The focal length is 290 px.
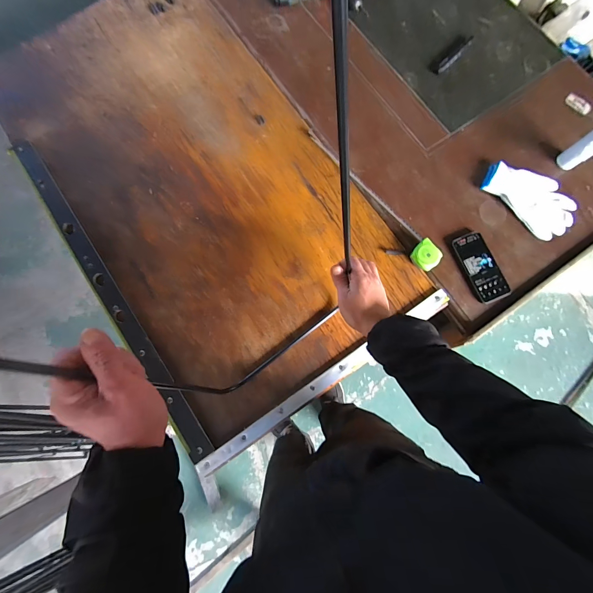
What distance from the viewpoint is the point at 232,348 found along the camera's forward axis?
656 millimetres

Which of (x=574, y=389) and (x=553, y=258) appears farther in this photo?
(x=574, y=389)

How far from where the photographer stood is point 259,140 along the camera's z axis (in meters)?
0.737

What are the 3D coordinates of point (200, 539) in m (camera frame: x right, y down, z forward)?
(-0.411, 1.036, 1.259)

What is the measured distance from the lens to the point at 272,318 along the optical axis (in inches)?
26.09

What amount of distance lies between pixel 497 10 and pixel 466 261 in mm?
744

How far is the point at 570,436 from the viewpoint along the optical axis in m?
0.289

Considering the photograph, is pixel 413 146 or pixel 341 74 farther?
pixel 413 146

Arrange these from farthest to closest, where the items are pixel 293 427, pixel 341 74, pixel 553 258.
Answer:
pixel 293 427 → pixel 553 258 → pixel 341 74

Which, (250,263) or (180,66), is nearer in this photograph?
(250,263)

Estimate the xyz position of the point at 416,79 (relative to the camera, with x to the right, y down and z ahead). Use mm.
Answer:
(316, -574, 777)

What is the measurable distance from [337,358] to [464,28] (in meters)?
0.945

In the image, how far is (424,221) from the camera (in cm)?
69.8

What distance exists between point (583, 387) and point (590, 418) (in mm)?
147

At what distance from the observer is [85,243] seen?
0.686 m

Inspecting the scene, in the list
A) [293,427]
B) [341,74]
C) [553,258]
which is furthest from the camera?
[293,427]

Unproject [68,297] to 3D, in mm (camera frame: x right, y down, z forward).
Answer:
(-1103, 7, 1426)

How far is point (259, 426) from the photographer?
0.616 metres

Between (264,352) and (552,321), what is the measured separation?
151.8 centimetres

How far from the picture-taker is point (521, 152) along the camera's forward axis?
0.745 meters

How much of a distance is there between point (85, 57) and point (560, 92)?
126.6cm

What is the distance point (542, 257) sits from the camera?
26.80 inches

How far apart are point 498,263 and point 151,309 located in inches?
31.37
